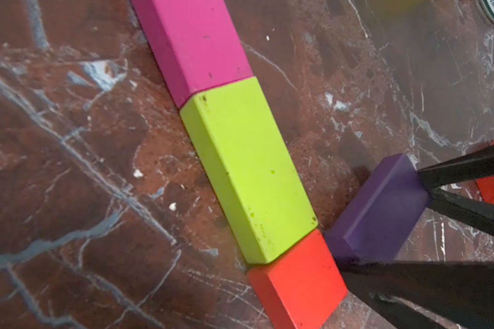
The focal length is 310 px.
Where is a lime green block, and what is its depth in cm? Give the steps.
Pixel: (226, 114)
Opposite edges: (214, 88), (285, 251)
Apparent size = sqrt((285 - 214)^2 + (251 - 88)^2) = 178 px
Actual size: about 5.9 cm
Depth = focal length * actual size / apparent size = 310 * 5.9 / 178 = 10.3 cm
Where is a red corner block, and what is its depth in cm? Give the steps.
Pixel: (300, 289)
Opposite edges: (267, 313), (338, 269)
Apparent size = sqrt((338 - 267)^2 + (313 - 269)^2) = 84 px
Actual size: about 3.3 cm
Depth = focal length * actual size / apparent size = 310 * 3.3 / 84 = 12.2 cm
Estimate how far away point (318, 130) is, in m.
0.153
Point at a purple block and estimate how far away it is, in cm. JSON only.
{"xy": [371, 229], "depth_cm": 13.9}
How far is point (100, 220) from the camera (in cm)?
9.6
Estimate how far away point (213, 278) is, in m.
0.113
